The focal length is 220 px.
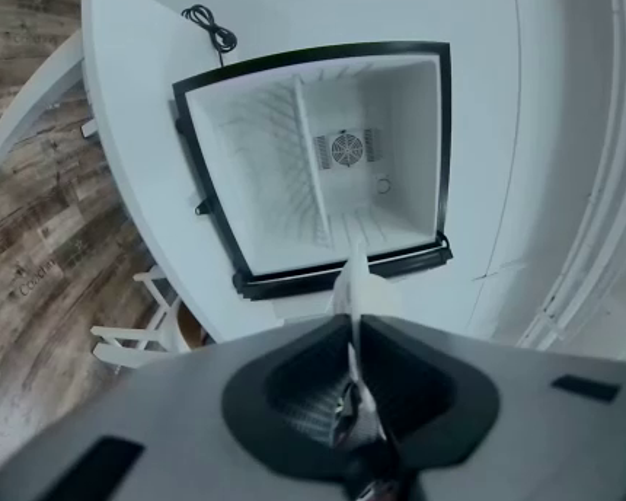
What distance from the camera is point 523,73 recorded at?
603mm

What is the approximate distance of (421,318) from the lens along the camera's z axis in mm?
1790

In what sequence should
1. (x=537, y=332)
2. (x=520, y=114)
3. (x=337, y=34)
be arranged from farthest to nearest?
(x=537, y=332) → (x=520, y=114) → (x=337, y=34)

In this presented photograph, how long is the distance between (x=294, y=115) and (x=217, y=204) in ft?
0.92

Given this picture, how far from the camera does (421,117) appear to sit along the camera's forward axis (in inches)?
13.07

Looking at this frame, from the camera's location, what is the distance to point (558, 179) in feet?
3.18

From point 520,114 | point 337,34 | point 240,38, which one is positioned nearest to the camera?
point 240,38

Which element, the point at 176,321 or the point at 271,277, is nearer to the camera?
the point at 271,277

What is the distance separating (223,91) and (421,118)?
0.36m

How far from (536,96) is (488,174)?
598 mm

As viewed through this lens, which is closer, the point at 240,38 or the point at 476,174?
the point at 240,38

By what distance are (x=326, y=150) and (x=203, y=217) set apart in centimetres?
33.0

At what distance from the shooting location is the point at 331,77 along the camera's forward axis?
14.41 inches

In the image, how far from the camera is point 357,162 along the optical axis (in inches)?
21.07

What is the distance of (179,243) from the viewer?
33.6 cm

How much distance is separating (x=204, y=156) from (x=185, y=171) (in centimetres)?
4.9

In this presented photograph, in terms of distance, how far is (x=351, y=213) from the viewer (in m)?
0.59

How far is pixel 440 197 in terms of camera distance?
37.8 cm

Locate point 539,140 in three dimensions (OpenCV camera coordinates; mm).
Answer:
(1427, -645, 823)

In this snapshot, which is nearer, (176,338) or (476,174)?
(176,338)

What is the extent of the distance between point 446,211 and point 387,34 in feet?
2.62

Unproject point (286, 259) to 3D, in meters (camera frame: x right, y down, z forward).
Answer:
(-0.059, 0.021, 0.495)

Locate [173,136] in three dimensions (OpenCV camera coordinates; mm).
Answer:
(-245, -180, 321)
